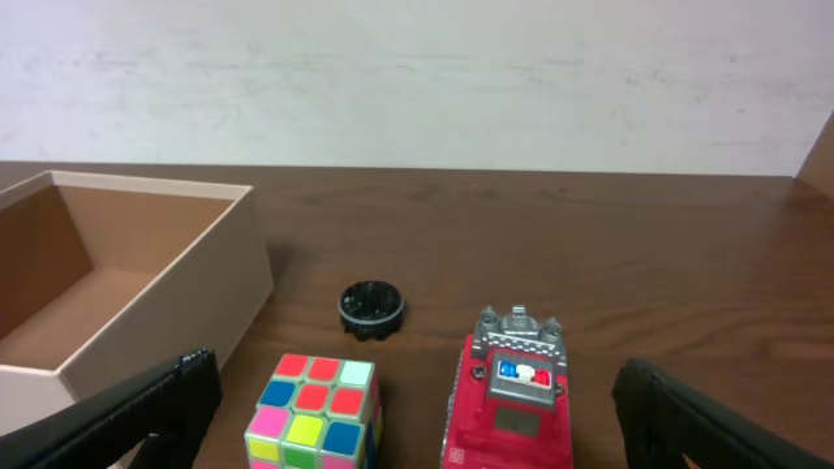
If the red toy fire truck were pulled directly toward the colour cube located at (314, 430), would it move to the left or right in the image?
Left.

If this photo is mirrored horizontally, which side of the red toy fire truck will the colour cube located at (314, 430) be on, right or left?
Right.

